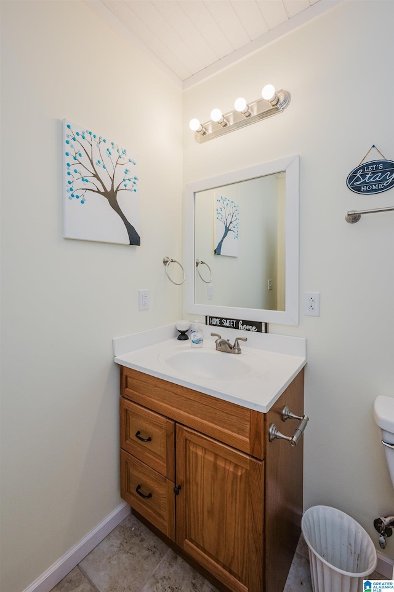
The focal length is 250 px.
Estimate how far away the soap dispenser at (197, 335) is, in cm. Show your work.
Edge pixels: (196, 320), (196, 347)
Real size ≈ 16.2 cm
Apparent size = 347 - 320 = 27 px
Depth = focal length × real size / apparent size = 250 × 16.2 / 27 = 150.0 cm
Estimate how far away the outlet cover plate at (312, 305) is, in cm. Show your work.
Edge pixels: (312, 292), (312, 316)
Real size ≈ 12.2 cm
Apparent size = 316 - 292 = 24 px
Depth = focal length × real size / apparent size = 250 × 12.2 / 24 = 127.1 cm
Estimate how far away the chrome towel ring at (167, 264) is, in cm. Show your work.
Edge pixels: (168, 257), (176, 285)
Real size ≈ 19.4 cm
Apparent size = √((176 - 168)² + (285 - 257)²) = 29 px
Depth = focal length × real size / apparent size = 250 × 19.4 / 29 = 167.2 cm
